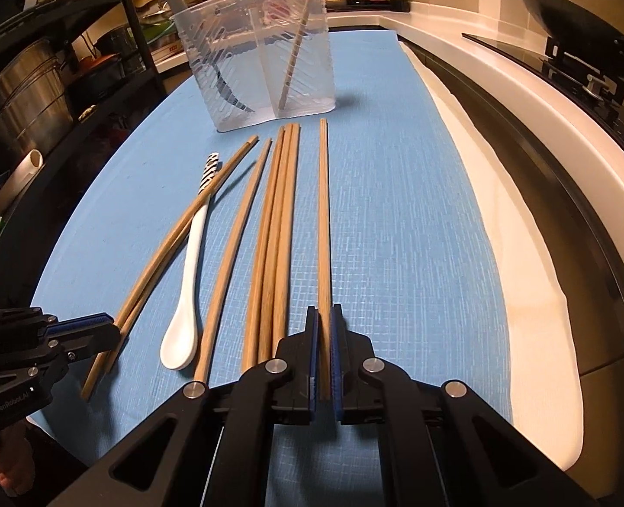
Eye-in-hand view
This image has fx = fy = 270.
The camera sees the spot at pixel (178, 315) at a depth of 5.3 inches.
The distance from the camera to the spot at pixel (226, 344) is 5.1 inches.
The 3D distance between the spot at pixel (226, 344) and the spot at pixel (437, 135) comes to 9.3 inches.
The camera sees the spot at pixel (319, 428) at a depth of 3.9 inches.
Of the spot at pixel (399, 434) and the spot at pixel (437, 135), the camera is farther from the spot at pixel (437, 135).
